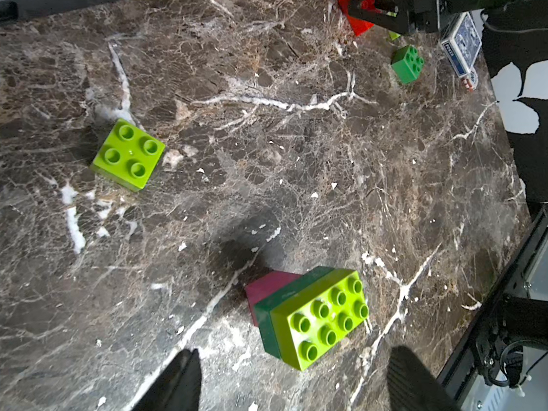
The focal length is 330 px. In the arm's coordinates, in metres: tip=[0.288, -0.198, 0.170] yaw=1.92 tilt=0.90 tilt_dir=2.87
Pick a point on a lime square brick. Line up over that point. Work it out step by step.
Lime square brick: pixel (126, 158)
Where the gripper would land: (150, 301)
Gap right in the picture ~ -0.027 m
Gap up in the picture ~ 0.082 m
Picture right, in the arm's axes = (cos(yaw), sin(yaw)) = (cos(1.92), sin(1.92)) = (-0.342, 0.940)
Picture up, in the arm's axes = (-sin(yaw), cos(yaw)) = (-0.940, -0.342)
Move = gap right * picture right + gap up * picture up = -0.027 * (-0.342, 0.940) + 0.082 * (-0.940, -0.342) = (-0.068, -0.053) m
Goal = tip + move = (0.288, -0.198) + (-0.068, -0.053) = (0.220, -0.251) m
Length of the move = sqrt((-0.068)**2 + (-0.053)**2) = 0.086 m
Lined up before moving (within 0.02 m)? 0.086 >= 0.02, so no
